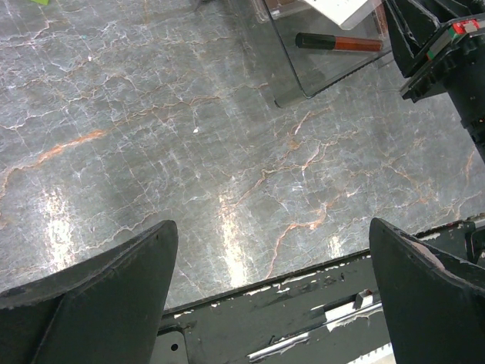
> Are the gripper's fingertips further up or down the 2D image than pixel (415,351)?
up
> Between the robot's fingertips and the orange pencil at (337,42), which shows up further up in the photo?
the orange pencil at (337,42)
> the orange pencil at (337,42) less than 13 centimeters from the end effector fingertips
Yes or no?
no
